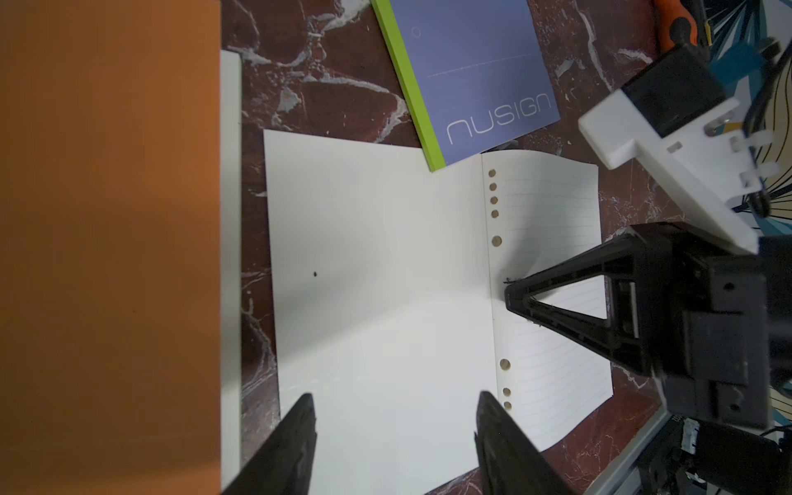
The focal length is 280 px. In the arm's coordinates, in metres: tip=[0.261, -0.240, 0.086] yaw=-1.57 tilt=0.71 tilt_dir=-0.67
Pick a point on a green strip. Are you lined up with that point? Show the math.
Green strip: at (392, 31)
Going straight down, the gripper lands at: (335, 348)
Offset right in the image ≈ 0.032 m
Offset up in the image ≈ 0.183 m
Image right, in the arm's axes = (cos(yaw), sin(yaw)) = (cos(-1.57), sin(-1.57)) = (0.001, -1.000)
Image up, in the arm's axes = (-sin(yaw), cos(yaw)) = (1.000, 0.001)
Move = offset right × image right + offset up × image up = 0.032 × (0.001, -1.000) + 0.183 × (1.000, 0.001) = (0.183, -0.032) m
Goal = tip + move = (0.261, -0.240) + (0.183, -0.032) = (0.444, -0.272) m
Length of the move = √(0.183² + (-0.032)²) = 0.186 m
Lined up (within 0.02 m)? 0.186 ≥ 0.02, so no
